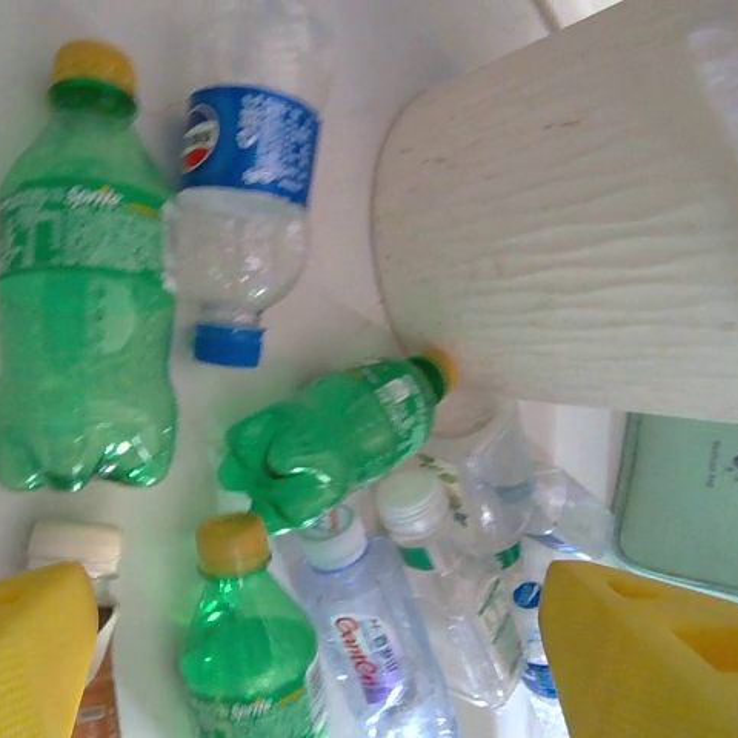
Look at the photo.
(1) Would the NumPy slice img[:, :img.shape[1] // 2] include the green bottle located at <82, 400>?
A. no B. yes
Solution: B.
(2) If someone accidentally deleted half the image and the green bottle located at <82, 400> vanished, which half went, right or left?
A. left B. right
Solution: A.
